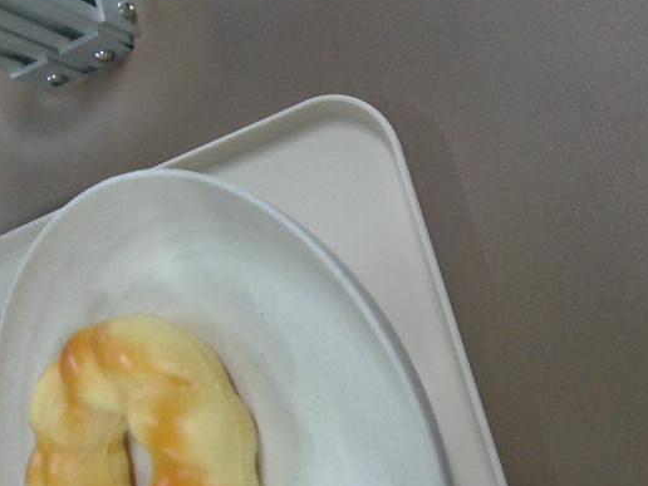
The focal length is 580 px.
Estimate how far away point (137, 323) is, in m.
0.215
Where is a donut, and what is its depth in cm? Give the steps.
Position in the image: (138, 376)
Opposite edges: (30, 419), (251, 419)
Size in the image = 251 - 30 = 221 px
Actual size ≈ 8.2 cm
Distance from the camera = focal length · actual size / size in the image = 580 · 8.2 / 221 = 21.5 cm
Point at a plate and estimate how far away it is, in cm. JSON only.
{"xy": [171, 244], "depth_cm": 21.9}
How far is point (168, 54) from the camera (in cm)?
29.8
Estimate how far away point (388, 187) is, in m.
0.254
